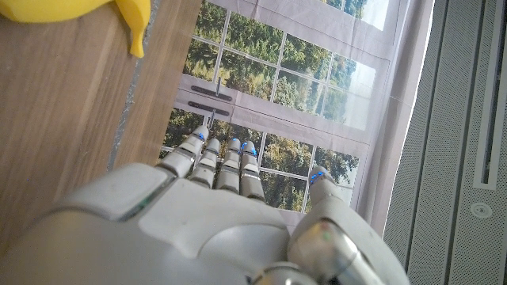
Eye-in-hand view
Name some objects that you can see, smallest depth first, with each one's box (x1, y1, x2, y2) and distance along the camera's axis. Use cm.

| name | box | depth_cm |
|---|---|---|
| printed window curtain | [161, 0, 433, 234] | 66.4 |
| gray perforated metal panel | [408, 0, 482, 284] | 110.9 |
| gray perforated metal panel | [383, 1, 447, 268] | 125.3 |

